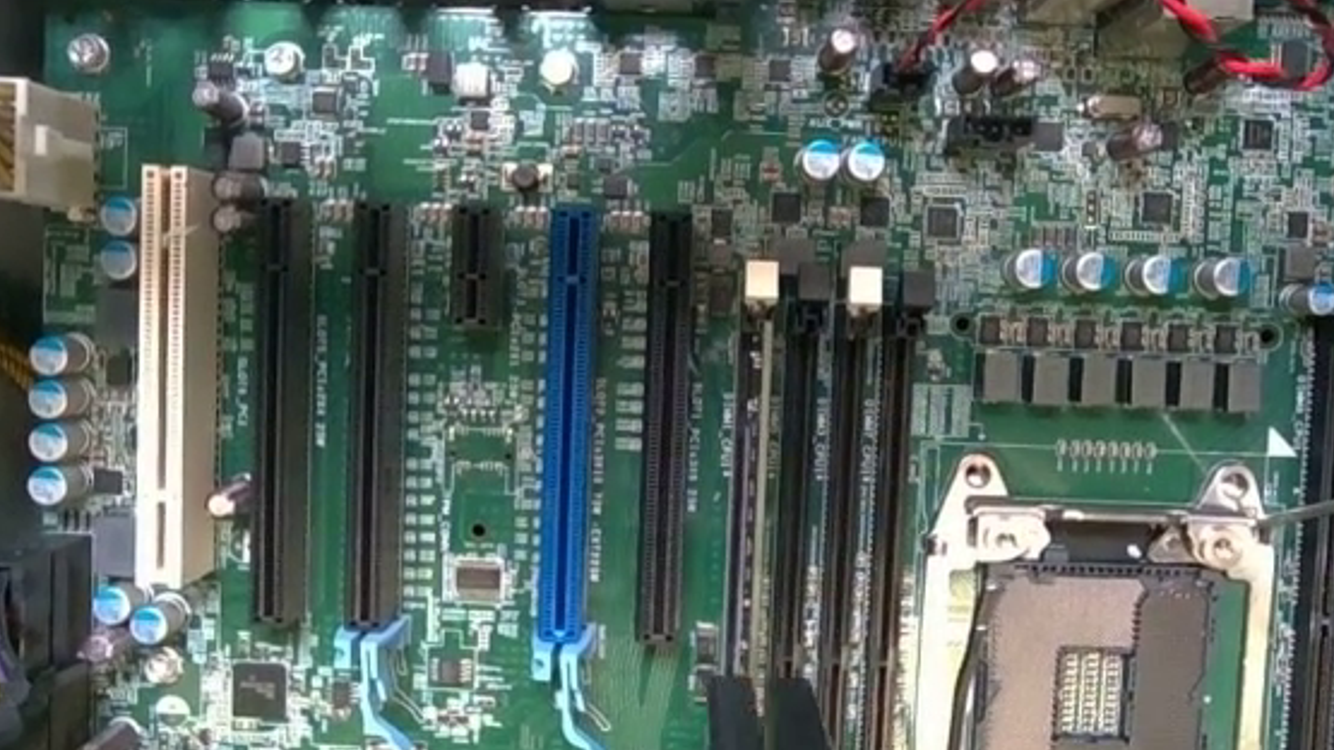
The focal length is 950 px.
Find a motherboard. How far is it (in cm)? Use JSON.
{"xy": [529, 371], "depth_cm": 20.5}
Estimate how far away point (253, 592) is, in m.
0.198
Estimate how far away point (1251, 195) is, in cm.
20.2
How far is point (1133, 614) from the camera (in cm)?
20.5
